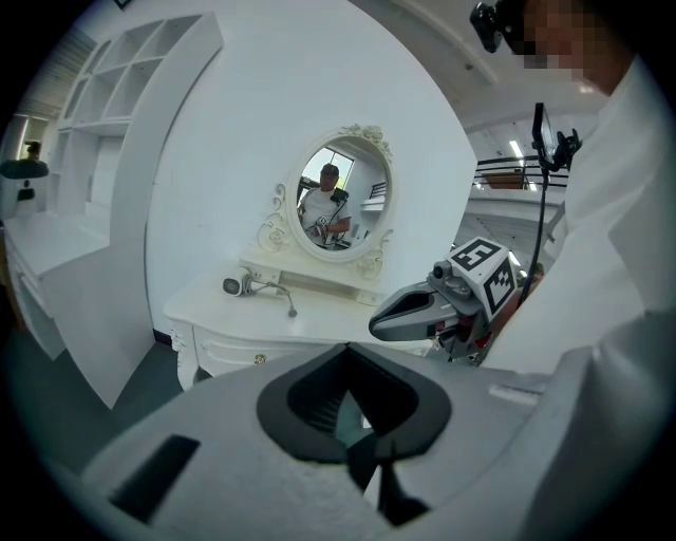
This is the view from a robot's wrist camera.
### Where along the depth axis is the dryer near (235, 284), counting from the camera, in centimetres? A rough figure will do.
45 cm

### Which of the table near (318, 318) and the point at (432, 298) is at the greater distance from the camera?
the table near (318, 318)

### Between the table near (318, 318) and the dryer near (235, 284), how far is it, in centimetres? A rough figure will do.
30 cm

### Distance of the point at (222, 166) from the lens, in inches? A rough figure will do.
22 in

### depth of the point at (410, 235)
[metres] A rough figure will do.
0.91 m

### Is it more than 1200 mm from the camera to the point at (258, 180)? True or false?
false

